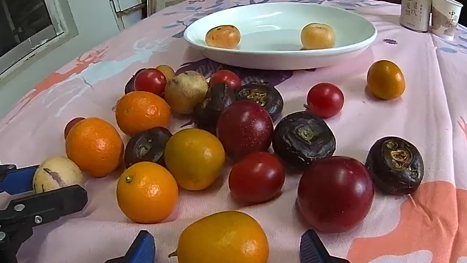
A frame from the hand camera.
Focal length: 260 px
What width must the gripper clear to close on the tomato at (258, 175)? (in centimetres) about 3.1 cm
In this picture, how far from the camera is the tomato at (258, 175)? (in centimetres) about 14.1 cm
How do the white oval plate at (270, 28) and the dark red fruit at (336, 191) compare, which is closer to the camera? the dark red fruit
